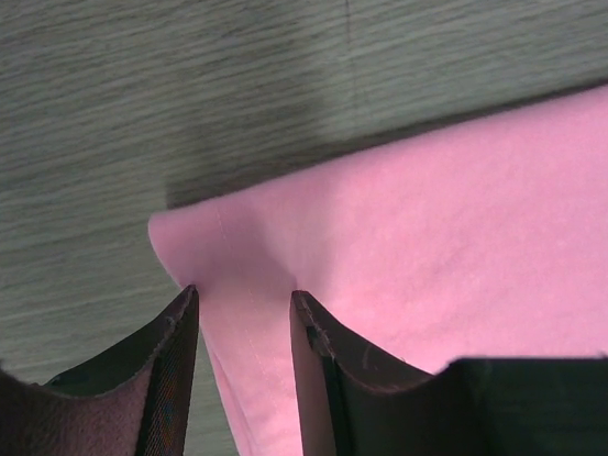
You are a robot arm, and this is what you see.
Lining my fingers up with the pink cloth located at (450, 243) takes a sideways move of 2.8 in to the right.
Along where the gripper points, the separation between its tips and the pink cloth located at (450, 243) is 0.6 in.
